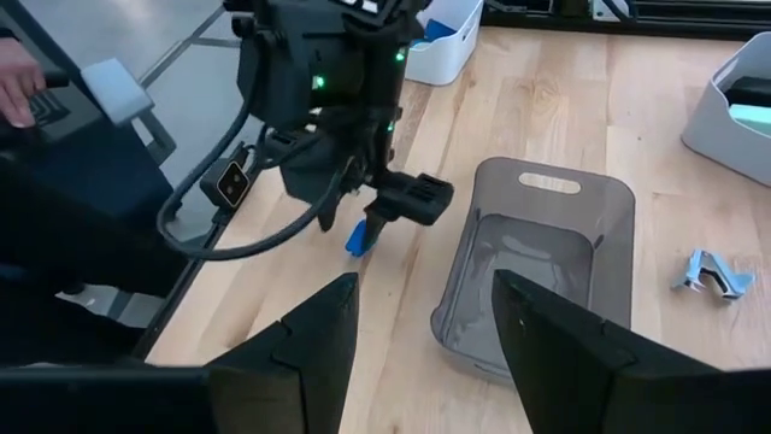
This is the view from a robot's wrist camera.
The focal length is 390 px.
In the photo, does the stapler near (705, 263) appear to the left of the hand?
nope
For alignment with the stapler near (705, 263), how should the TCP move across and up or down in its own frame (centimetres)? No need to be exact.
right 29, down 11
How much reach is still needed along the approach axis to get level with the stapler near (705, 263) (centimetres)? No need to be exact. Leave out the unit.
23
